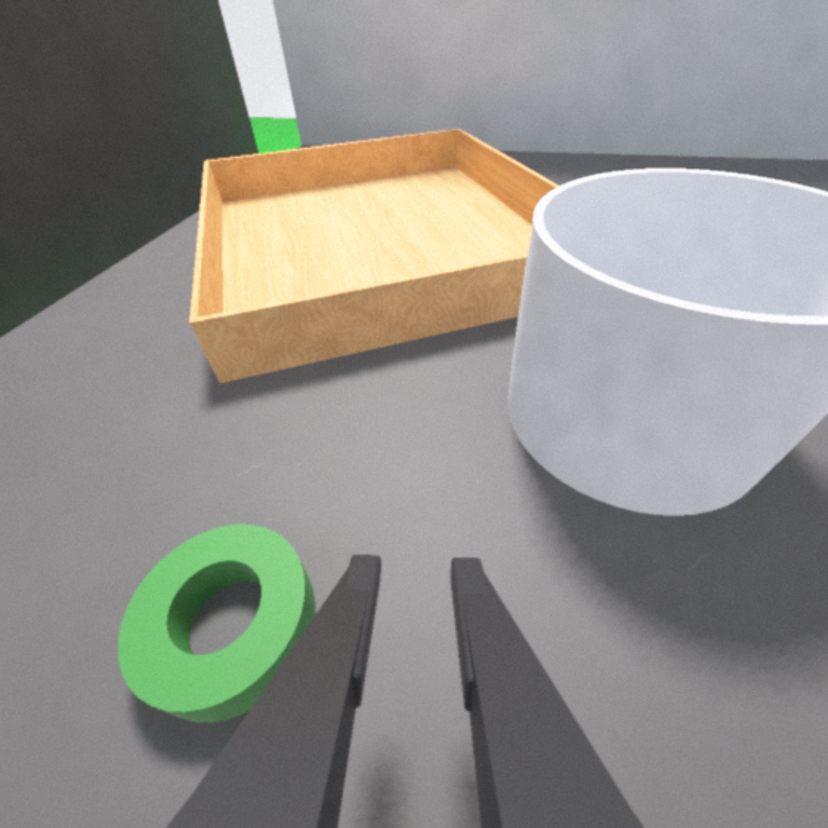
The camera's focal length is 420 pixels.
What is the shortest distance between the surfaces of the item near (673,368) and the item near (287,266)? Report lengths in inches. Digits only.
1.6
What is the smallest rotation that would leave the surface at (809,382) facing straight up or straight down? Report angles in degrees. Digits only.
89
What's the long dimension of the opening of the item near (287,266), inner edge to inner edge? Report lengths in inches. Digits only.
12.4
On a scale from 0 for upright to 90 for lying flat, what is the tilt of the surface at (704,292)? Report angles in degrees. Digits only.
1
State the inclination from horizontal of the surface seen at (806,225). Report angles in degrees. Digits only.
90
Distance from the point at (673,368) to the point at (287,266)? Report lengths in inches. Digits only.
12.3
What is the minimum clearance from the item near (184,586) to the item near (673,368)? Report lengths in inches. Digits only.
4.6
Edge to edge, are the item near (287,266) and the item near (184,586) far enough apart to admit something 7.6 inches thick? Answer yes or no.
no
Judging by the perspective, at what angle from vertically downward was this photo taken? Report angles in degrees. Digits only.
44
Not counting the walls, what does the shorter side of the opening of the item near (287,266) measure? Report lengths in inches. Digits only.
11.1
